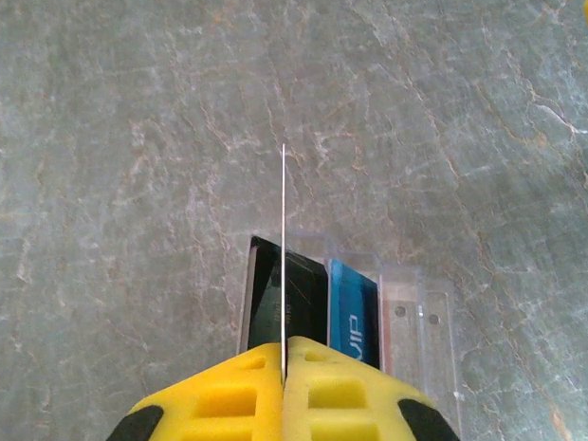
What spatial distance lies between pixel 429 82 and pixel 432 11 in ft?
0.283

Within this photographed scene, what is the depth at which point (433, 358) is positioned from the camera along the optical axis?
228 mm

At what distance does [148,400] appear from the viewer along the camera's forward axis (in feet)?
0.209

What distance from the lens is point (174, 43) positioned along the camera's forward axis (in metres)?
0.355

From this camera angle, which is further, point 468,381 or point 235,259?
point 235,259

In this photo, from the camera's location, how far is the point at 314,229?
0.267 meters

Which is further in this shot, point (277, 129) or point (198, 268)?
point (277, 129)

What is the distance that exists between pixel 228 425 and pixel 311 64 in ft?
1.052

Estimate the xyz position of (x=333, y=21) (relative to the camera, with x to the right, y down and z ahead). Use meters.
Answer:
(0.037, -0.187, 0.349)

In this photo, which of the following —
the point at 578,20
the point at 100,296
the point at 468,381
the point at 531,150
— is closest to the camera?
the point at 468,381

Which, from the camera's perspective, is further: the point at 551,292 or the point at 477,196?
the point at 477,196

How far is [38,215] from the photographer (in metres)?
0.289

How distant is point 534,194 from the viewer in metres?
0.266

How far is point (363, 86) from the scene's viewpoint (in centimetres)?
31.6

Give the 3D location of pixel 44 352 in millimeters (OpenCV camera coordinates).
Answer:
(-169, 89, 246)

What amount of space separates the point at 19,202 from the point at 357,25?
330 millimetres

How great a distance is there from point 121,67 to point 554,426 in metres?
0.426

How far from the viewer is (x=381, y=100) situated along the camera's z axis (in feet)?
1.013

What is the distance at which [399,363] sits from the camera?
0.228m

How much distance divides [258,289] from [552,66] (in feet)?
1.058

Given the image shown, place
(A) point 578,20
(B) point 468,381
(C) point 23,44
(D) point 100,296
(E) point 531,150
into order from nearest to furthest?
1. (B) point 468,381
2. (D) point 100,296
3. (E) point 531,150
4. (A) point 578,20
5. (C) point 23,44

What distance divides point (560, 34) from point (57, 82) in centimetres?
45.5

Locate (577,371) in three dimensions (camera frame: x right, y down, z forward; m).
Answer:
(0.166, 0.089, 0.220)
